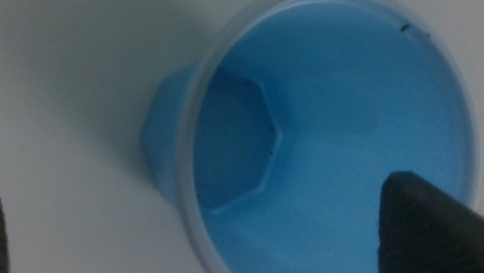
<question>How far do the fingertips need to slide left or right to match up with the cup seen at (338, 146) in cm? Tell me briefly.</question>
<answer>Estimate: 4.3 cm right.</answer>
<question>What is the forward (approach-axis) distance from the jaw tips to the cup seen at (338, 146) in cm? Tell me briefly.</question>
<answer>5.9 cm more.</answer>
